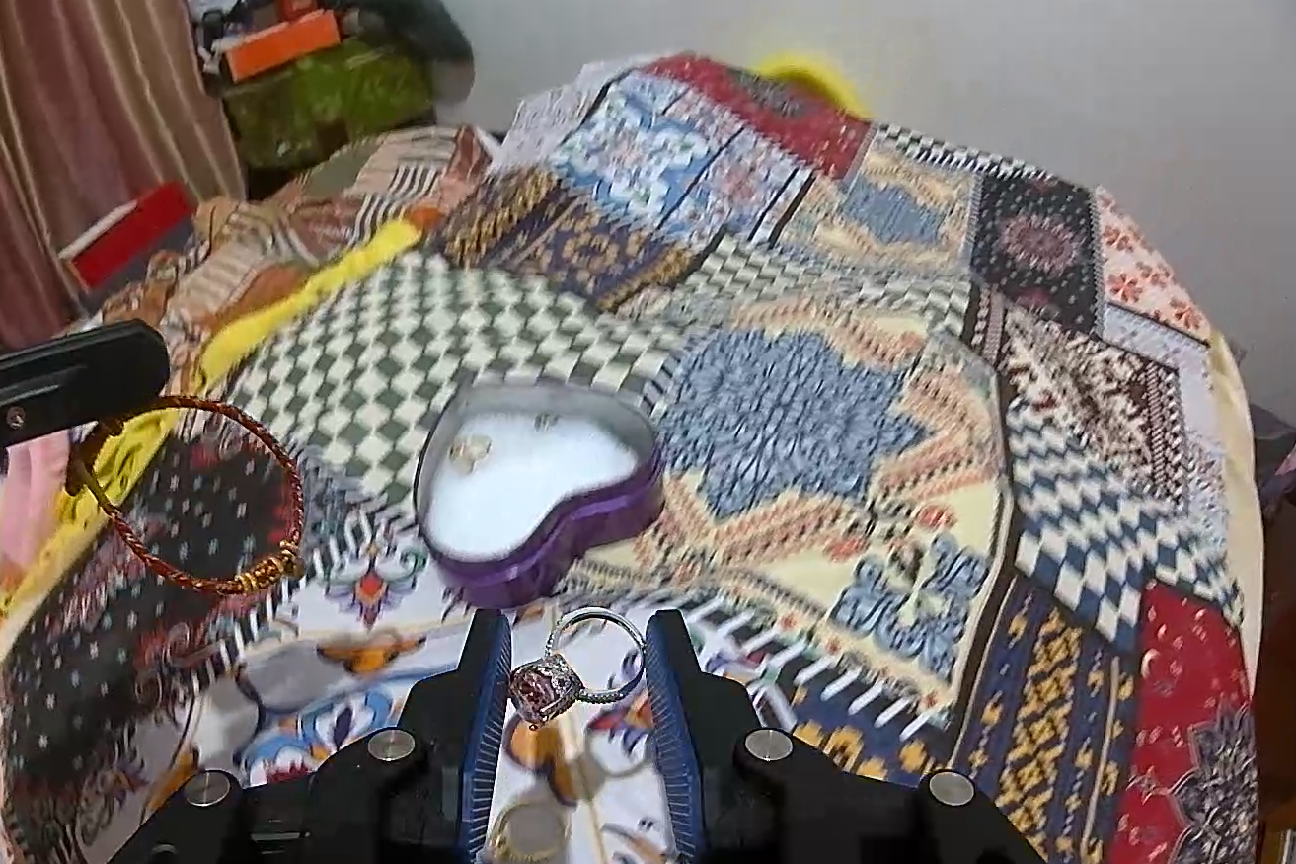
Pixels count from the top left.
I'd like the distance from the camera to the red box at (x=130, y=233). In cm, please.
88.0 centimeters.

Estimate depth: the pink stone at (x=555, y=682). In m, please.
0.127 meters.

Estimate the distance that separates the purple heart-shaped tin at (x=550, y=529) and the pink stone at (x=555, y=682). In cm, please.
9.5 centimeters.

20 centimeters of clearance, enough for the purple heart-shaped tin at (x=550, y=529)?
Yep.

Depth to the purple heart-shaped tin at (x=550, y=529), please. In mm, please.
219 millimeters.

